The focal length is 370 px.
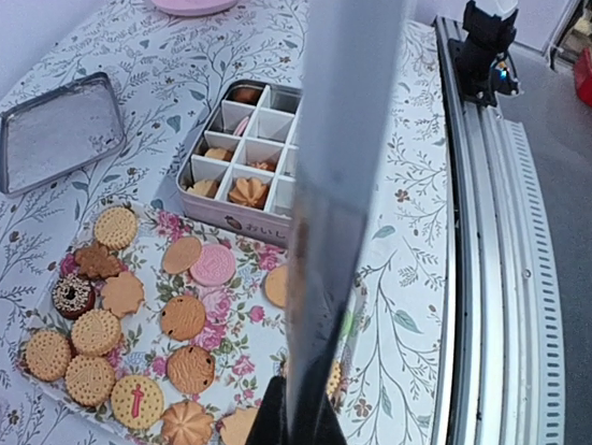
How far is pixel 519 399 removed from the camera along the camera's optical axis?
29.3cm

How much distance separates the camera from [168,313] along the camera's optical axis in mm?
308

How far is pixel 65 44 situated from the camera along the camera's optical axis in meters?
0.538

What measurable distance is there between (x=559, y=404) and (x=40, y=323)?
533mm

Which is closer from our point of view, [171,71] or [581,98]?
[171,71]

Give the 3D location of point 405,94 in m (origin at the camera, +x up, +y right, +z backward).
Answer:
(0.194, 0.167, -0.516)

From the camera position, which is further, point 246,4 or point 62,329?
point 246,4

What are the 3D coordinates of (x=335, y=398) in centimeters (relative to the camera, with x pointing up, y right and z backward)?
(-14.8, 3.3, -28.4)

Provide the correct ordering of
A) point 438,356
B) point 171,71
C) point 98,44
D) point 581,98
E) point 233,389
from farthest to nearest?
point 581,98 → point 98,44 → point 171,71 → point 438,356 → point 233,389

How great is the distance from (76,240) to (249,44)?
41.2cm

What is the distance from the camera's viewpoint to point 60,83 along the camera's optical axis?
0.478m

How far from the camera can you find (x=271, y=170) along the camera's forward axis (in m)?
0.379

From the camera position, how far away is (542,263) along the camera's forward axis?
37.6cm

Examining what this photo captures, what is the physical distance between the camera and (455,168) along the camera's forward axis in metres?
0.473

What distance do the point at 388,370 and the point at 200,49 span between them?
0.530 meters

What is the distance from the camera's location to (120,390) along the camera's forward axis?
26.7 cm

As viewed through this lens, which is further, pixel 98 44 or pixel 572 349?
pixel 98 44

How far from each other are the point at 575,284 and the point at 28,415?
61.6 cm

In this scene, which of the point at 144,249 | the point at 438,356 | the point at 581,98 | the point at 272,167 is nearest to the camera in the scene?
the point at 438,356

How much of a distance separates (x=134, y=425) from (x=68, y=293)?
0.445 feet

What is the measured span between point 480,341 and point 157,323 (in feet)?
1.034

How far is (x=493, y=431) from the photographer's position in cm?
27.7

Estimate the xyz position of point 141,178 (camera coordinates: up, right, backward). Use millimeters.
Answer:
(49, -178, -394)
